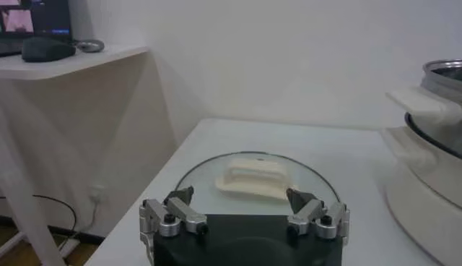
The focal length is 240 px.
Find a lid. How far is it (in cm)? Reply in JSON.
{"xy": [228, 169], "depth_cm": 39.1}
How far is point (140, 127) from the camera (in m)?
0.825
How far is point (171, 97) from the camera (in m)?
0.744
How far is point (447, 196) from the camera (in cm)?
26.9
